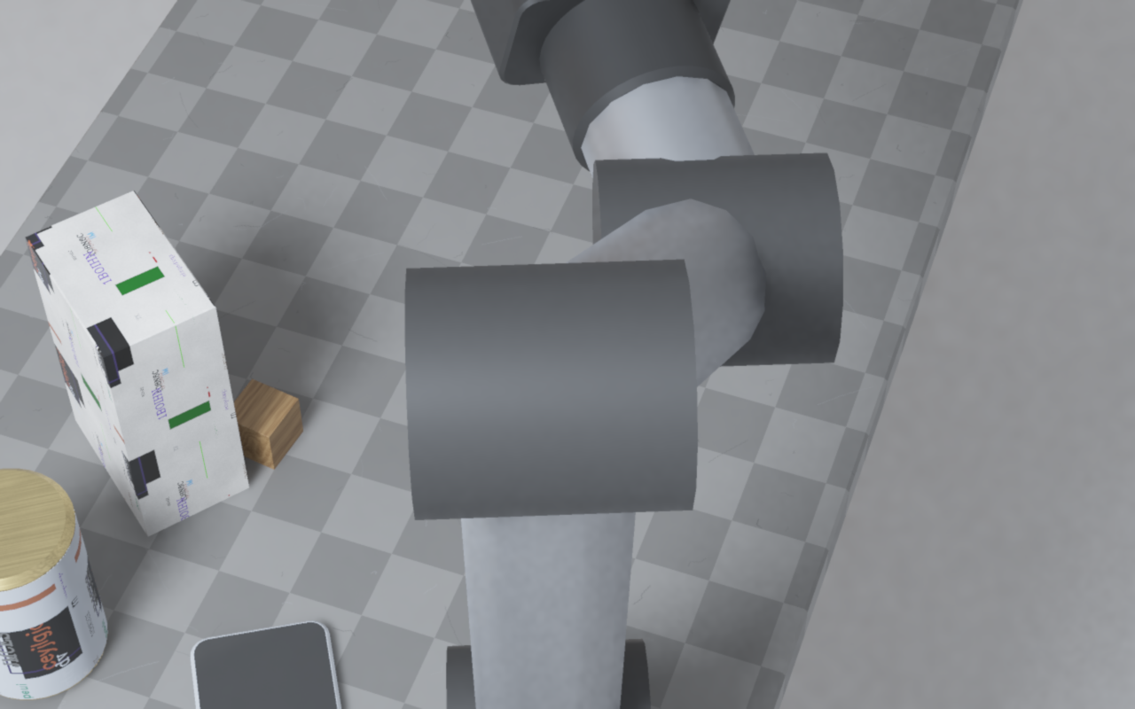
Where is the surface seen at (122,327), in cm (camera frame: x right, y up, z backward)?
(-22.2, 1.4, -113.1)

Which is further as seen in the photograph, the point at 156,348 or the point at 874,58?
the point at 874,58

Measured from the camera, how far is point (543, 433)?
2.362 feet

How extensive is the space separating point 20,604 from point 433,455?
45.5 centimetres

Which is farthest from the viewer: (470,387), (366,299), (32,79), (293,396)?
(32,79)

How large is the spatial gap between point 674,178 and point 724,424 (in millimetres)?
429

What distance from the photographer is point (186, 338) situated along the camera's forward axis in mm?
1145

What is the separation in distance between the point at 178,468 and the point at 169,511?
0.03m

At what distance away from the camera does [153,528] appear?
4.063 ft

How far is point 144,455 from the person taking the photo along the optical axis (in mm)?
1190

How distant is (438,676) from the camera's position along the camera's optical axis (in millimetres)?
1186

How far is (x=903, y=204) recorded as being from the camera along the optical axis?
1.40 meters

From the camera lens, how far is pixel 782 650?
119.6 centimetres

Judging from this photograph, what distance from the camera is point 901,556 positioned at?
6.977 ft

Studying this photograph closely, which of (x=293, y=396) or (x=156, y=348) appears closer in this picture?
(x=156, y=348)

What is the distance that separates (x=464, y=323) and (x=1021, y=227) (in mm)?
1747

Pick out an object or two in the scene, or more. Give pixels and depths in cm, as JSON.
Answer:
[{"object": "box", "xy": [141, 360], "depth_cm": 113.7}]

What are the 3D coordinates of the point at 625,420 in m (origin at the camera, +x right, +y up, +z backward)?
(0.018, -0.021, -0.720)
